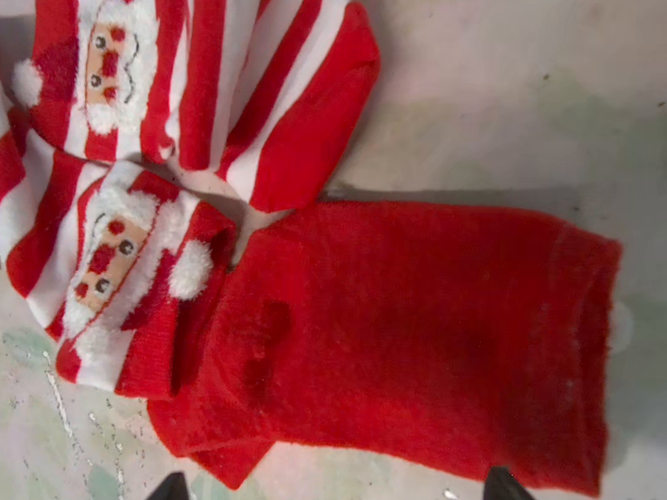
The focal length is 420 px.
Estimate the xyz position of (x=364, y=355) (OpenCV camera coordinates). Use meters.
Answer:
(0.010, 0.033, 0.142)

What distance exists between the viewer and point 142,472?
193 millimetres

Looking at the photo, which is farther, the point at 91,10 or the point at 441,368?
the point at 91,10

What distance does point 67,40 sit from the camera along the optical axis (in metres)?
0.195

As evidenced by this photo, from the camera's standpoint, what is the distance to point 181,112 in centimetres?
13.8

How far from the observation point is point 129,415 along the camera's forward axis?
19.5cm

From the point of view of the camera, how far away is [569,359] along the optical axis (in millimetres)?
119

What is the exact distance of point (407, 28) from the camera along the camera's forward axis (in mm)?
156

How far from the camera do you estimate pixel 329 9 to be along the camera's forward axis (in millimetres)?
151

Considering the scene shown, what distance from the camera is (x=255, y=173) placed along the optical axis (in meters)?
0.158

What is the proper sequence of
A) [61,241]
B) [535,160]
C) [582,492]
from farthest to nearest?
1. [61,241]
2. [535,160]
3. [582,492]

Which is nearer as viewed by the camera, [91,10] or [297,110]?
[297,110]

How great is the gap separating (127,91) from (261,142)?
0.267 ft

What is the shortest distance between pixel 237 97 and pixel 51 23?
0.392 ft

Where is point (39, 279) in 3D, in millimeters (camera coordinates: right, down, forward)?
(-128, 12, 178)

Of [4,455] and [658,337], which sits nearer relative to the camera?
[658,337]

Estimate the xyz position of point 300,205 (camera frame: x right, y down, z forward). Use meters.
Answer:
(-0.013, -0.015, 0.157)

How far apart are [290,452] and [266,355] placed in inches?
1.84

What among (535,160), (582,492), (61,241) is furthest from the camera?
(61,241)

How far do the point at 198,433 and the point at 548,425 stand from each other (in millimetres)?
113

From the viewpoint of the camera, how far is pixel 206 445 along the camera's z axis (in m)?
0.147

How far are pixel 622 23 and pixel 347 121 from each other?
0.302 ft

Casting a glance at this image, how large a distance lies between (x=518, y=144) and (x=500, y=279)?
0.046 metres
